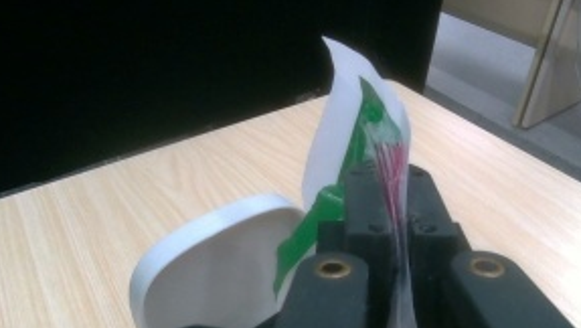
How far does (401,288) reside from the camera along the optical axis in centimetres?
7.9

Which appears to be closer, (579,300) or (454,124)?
(579,300)

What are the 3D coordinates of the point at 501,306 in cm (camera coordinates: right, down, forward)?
(2.9, 2.0, 5.7)

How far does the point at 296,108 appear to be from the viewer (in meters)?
0.582

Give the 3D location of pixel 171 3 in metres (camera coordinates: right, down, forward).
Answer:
(-0.259, -0.355, 1.005)

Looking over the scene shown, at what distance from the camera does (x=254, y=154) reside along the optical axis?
50.1 cm

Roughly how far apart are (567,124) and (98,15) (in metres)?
1.807

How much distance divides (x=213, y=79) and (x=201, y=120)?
0.370ft

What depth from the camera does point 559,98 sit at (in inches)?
70.05

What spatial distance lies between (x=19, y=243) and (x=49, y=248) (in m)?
0.028

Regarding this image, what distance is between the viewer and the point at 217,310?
0.176 meters

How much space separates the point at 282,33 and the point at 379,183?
1170mm

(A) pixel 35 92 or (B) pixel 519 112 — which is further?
(B) pixel 519 112

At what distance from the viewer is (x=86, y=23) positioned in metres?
0.934

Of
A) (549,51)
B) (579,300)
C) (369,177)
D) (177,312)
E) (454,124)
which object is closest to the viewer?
(369,177)

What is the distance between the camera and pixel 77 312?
0.345 m

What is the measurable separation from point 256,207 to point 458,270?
0.342 feet

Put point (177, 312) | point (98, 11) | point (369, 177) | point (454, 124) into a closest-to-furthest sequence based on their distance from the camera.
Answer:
point (369, 177) → point (177, 312) → point (454, 124) → point (98, 11)

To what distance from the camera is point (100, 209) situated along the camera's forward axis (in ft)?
1.427

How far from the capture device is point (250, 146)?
51.3cm

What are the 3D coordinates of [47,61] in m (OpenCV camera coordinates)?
(-0.477, -0.203, 0.930)

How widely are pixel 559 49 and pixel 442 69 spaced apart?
0.746 m
